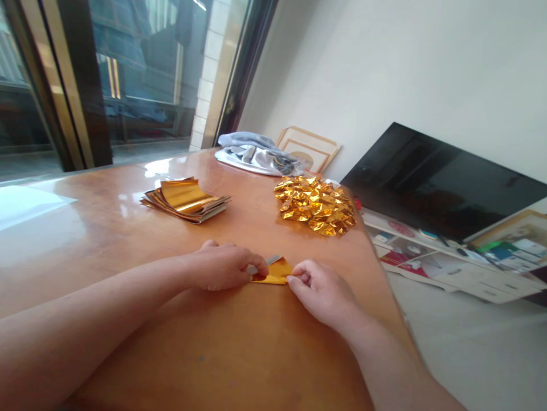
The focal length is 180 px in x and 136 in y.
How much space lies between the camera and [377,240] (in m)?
1.515

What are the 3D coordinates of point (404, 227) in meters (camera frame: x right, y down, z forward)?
(1.129, 0.259, 1.518)

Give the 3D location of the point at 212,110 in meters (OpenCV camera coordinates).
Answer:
(-0.404, -0.829, 1.253)

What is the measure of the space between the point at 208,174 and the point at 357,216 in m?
1.171

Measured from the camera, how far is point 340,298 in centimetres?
24.1

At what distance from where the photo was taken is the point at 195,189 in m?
0.472

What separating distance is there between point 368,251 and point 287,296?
1.062 feet

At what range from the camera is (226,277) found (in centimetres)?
22.8

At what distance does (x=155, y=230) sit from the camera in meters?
0.351

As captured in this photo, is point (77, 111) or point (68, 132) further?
point (68, 132)

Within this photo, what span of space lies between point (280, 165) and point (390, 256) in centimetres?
161.4

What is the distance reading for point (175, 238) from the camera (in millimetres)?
349

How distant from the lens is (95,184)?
1.408 feet

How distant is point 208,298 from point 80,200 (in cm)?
35.6

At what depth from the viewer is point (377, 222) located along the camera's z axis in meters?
1.414

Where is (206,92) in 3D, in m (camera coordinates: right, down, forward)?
(-0.430, -0.956, 1.222)

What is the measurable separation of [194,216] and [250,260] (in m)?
0.191

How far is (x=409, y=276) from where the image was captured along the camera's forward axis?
161.7 centimetres

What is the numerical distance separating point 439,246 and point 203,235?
1886 millimetres

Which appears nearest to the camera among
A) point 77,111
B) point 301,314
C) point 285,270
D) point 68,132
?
point 301,314

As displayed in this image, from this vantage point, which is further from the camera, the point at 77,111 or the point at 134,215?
the point at 77,111

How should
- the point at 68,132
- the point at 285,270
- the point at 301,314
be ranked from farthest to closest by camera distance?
the point at 68,132 > the point at 285,270 > the point at 301,314
